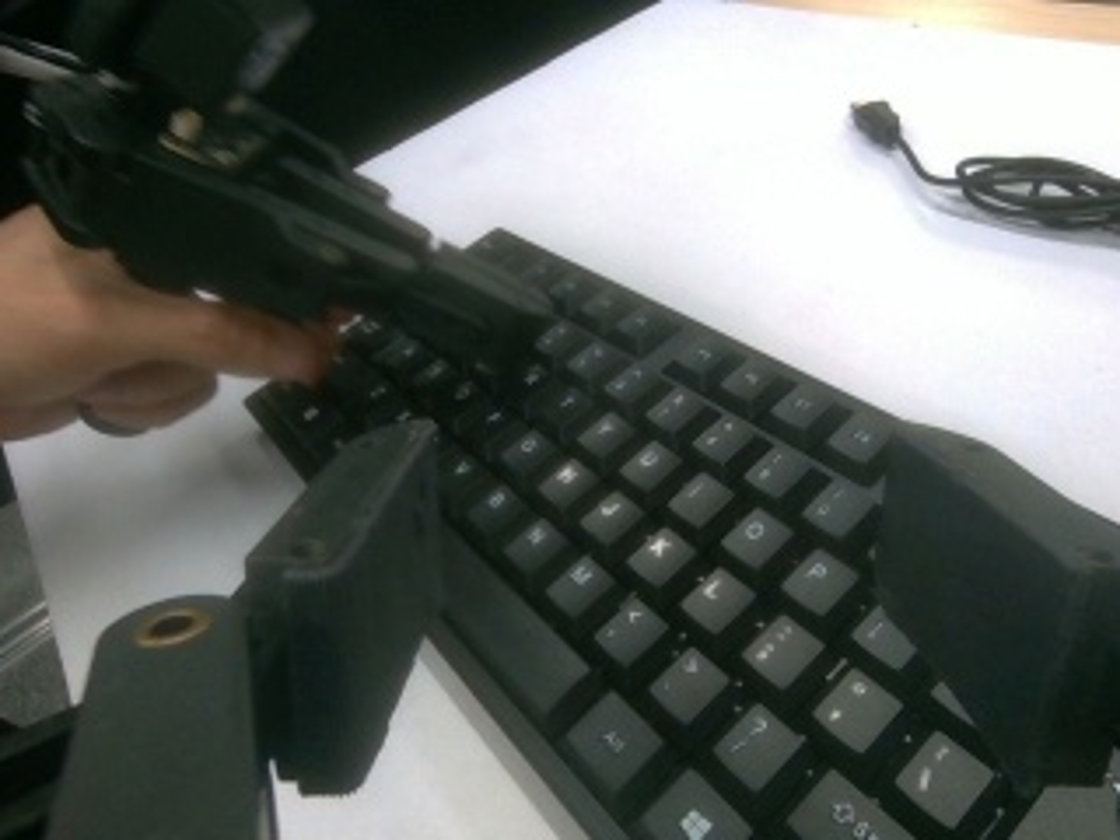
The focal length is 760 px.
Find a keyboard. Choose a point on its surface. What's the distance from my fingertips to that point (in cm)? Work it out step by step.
Where the fingertips would meet: pixel (650, 478), depth ≈ 11.2 cm
Keyboard: pixel (698, 673), depth ≈ 16.4 cm
Ahead = object depth - fingertip depth = 16.4 - 11.2 = 5.2 cm
Right of the fingertips ≈ 1.5 cm
Down from the fingertips ≈ 4.6 cm
Straight-line distance = sqrt(ahead^2 + right^2 + down^2) = sqrt(5.2^2 + 1.5^2 + 4.6^2) = 7.1 cm
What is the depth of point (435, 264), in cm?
21.9
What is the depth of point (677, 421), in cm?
21.6
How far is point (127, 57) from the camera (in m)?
0.181
